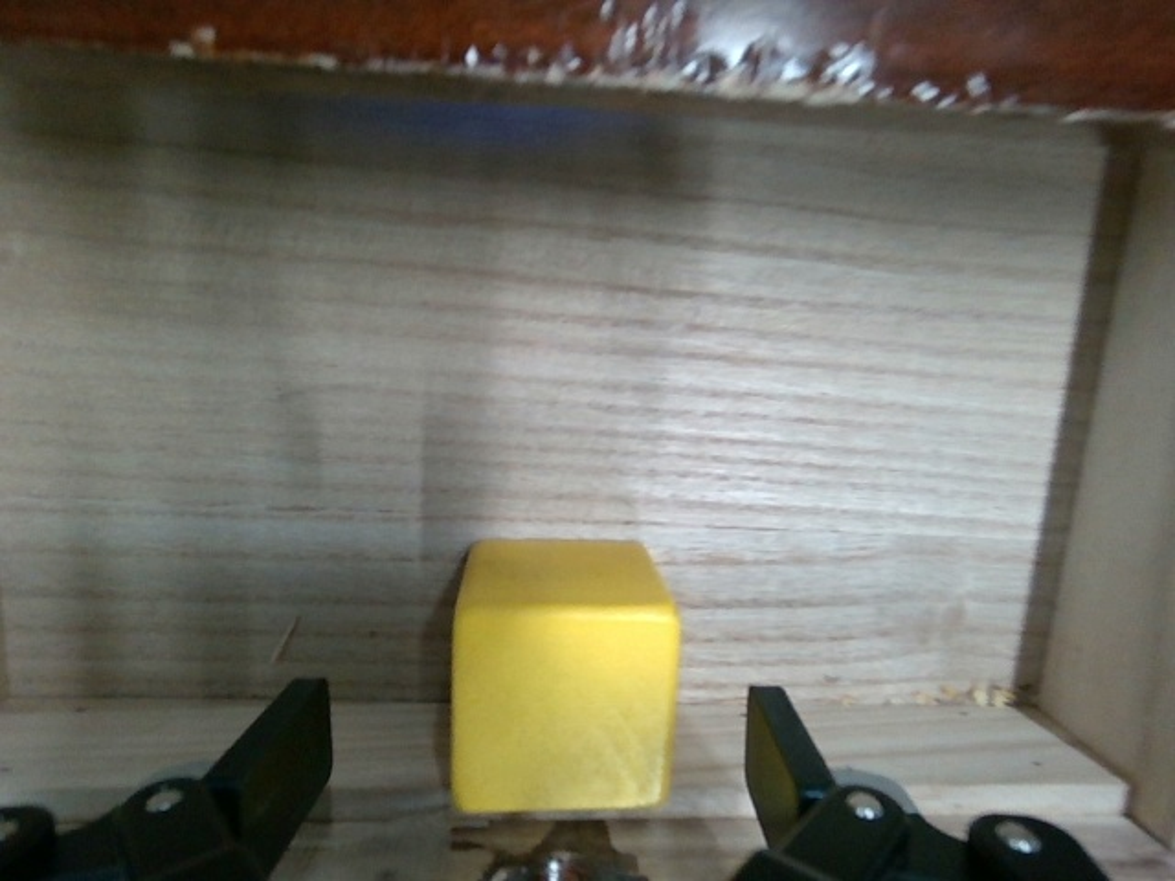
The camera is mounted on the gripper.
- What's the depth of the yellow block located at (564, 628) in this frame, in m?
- Maybe 0.150 meters.
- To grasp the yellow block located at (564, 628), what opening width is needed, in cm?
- Probably around 4.8 centimeters.
